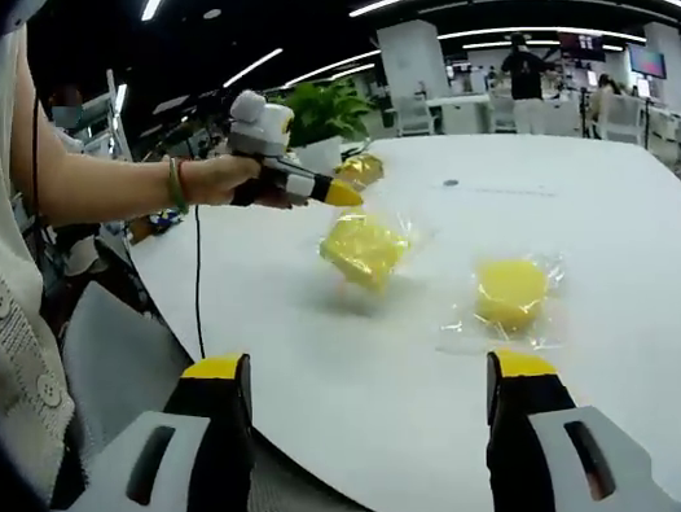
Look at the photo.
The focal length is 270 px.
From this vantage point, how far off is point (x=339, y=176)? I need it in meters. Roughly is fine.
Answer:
0.70m.
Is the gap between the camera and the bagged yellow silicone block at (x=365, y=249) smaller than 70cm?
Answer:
Yes.
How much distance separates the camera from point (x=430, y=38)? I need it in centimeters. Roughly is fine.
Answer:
392cm.
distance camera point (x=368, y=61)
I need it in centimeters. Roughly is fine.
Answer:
449cm.
